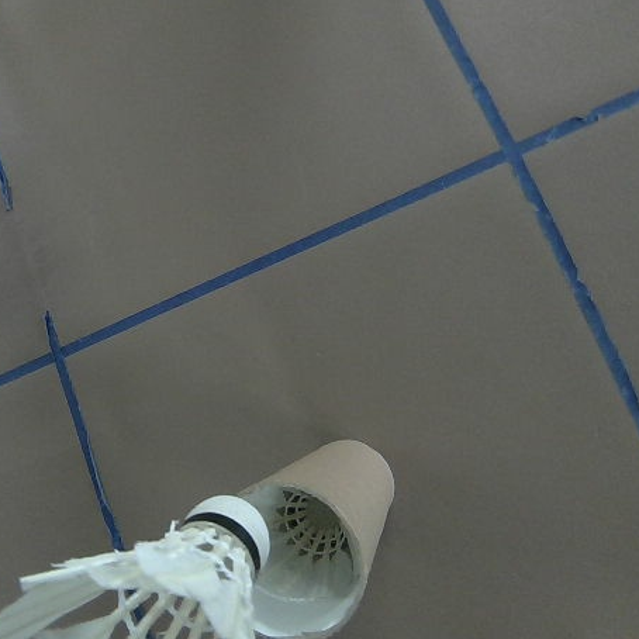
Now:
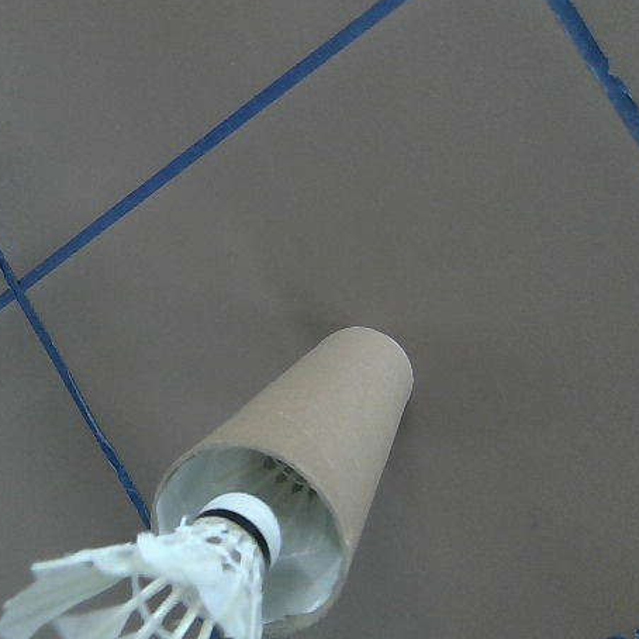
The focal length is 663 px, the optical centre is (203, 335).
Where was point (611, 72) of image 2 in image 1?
[579, 278]
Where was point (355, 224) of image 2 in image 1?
[365, 355]
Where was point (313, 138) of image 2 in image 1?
[341, 281]
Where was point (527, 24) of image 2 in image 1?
[520, 231]
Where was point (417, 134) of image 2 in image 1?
[425, 294]
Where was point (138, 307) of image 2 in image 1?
[165, 390]
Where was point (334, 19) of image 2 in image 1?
[373, 195]
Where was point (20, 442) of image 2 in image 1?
[24, 493]
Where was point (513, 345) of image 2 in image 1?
[480, 478]
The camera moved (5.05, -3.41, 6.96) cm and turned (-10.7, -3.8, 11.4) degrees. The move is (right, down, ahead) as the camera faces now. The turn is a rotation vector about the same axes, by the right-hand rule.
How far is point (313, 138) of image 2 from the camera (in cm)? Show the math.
Match in image 1: (341, 281)
Lens distortion: small
Corrected for the turn = (341, 281) rotated by (10.7, 3.8, -11.4) degrees = (367, 119)
Shift in x = 367 - 313 = 54 px
Pixels from centre = 367 - 203 = 164 px
Depth = (focal length * move right - pixels from centre * move ahead) / shift = (663 * 5.05 - 164 * 6.96) / 54 = (3348.15 - 1141.44) / 54 = 2206.71 / 54 = 40.9 cm
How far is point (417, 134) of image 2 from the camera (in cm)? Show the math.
Match in image 1: (425, 294)
Lens distortion: small
Corrected for the turn = (425, 294) rotated by (10.7, 3.8, -11.4) degrees = (458, 114)
Shift in x = 458 - 417 = 41 px
Pixels from centre = 458 - 203 = 255 px
Depth = (focal length * move right - pixels from centre * move ahead) / shift = (663 * 5.05 - 255 * 6.96) / 41 = (3348.15 - 1774.8) / 41 = 1573.35 / 41 = 38.4 cm
